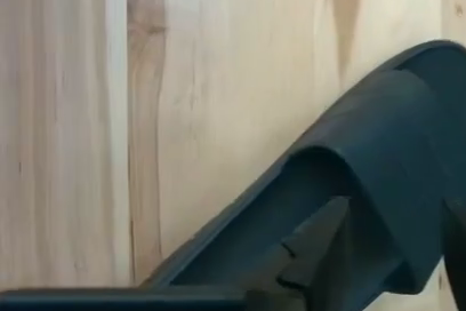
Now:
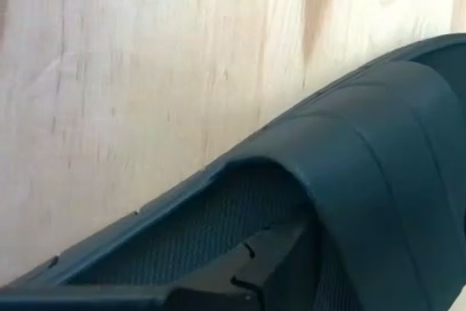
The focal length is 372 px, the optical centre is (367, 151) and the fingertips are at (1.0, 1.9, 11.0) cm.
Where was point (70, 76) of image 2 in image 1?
[198, 97]
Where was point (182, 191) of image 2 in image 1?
[263, 181]
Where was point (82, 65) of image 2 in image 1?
[205, 89]
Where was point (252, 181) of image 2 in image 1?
[313, 164]
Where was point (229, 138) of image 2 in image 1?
[294, 132]
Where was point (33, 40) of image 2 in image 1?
[177, 75]
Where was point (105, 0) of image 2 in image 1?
[216, 43]
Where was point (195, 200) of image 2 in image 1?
[272, 186]
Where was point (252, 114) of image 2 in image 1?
[309, 114]
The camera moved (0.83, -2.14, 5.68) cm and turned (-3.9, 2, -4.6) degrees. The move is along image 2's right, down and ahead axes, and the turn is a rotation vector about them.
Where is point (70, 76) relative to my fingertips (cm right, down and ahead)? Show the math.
Same point in image 1: (198, 97)
Lens distortion: small
Corrected for the turn = (198, 97) rotated by (3.9, -2, 4.6) degrees = (186, 55)
Disparity in x = 186 − 70 = 116 px
Pixels from centre = 186 − 367 = -181 px
Depth = (focal length × move right − pixels from centre × move ahead) / disparity = (372 × 0.83 − (-181) × 5.68) / 116 = (308.76 − (-1028.08)) / 116 = 1336.84 / 116 = 11.5 cm
Right of the camera ≈ -9.3 cm
Down from the camera ≈ -2.4 cm
From the fingertips = (right, down, depth) − fingertips = (-9.3, -2.4, 11.5) − (1.0, 1.9, 11.0) = (-10.3, -4.3, 0.5) cm
Would closing now pinch that exact spot? no
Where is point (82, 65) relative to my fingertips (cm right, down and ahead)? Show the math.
Same point in image 1: (205, 89)
Lens distortion: small
Corrected for the turn = (205, 89) rotated by (3.9, -2, 4.6) degrees = (193, 48)
Disparity in x = 193 − 82 = 111 px
Pixels from centre = 193 − 367 = -174 px
Depth = (focal length × move right − pixels from centre × move ahead) / disparity = (372 × 0.83 − (-174) × 5.68) / 111 = (308.76 − (-988.32)) / 111 = 1297.08 / 111 = 11.7 cm
Right of the camera = (x − centre x) × depth / focal length = (82 − 367) × 11.7 / 372 = -9.0 cm
Down from the camera = (y − centre y) × depth / focal length = (65 − 151) × 11.7 / 372 = -2.7 cm
From the fingertips = (right, down, depth) − fingertips = (-9.0, -2.7, 11.7) − (1.0, 1.9, 11.0) = (-10.0, -4.6, 0.7) cm
Would closing now pinch that exact spot? no
